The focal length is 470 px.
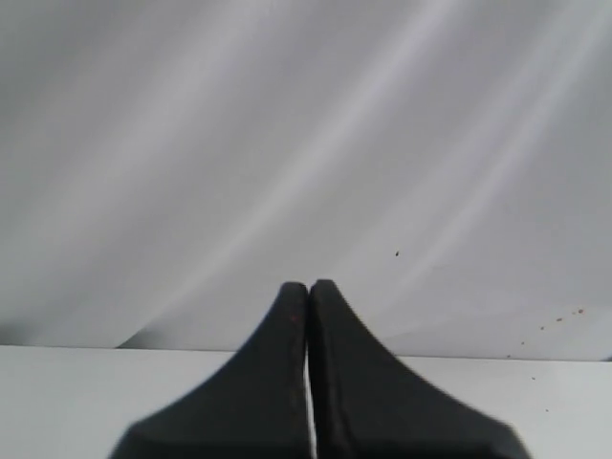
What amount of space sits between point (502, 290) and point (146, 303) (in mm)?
472

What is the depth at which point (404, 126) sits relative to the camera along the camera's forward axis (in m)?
0.494

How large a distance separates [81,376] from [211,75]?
453 millimetres

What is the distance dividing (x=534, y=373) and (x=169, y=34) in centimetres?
63.8

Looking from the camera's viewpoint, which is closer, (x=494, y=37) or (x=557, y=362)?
(x=494, y=37)

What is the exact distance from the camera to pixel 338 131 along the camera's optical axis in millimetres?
499

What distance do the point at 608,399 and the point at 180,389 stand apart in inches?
22.40

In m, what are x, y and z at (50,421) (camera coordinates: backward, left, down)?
(-0.583, 0.311, 0.261)

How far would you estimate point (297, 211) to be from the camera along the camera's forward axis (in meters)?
0.556

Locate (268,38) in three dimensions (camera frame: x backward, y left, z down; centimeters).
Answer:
(-45.2, 3.5, -16.2)

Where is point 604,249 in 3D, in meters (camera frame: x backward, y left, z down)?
(-0.572, -0.361, 0.049)

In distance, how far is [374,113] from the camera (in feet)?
1.600

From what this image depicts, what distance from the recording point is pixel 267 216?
1.838 feet

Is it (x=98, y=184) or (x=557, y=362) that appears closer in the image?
(x=98, y=184)

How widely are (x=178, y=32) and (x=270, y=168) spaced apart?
0.541 feet

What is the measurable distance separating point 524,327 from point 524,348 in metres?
0.041

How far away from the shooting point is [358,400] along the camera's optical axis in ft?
0.225

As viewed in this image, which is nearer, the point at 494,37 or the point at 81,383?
the point at 494,37

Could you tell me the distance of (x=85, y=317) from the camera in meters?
0.661

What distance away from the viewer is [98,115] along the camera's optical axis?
1.638ft

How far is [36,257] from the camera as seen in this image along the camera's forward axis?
606mm
